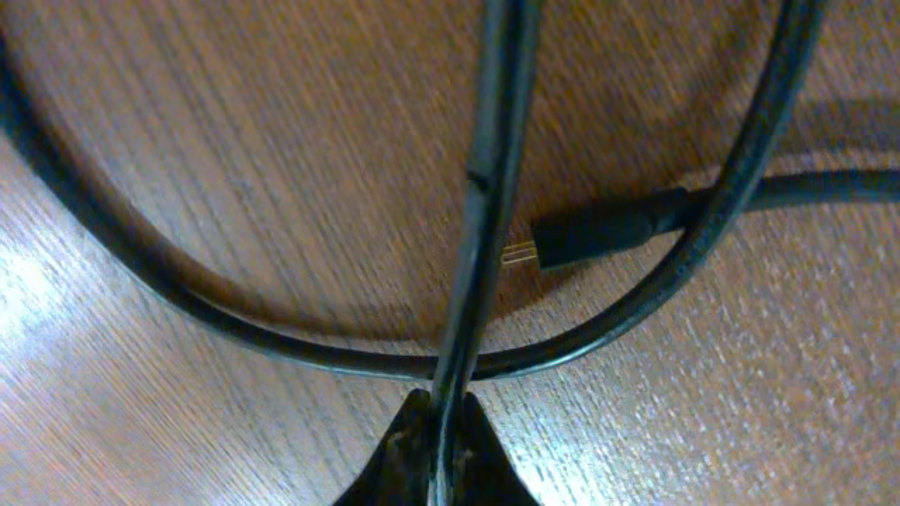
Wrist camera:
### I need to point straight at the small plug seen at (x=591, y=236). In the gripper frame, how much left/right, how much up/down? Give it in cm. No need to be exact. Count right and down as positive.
3, -4

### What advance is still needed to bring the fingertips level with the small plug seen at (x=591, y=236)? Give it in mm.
10

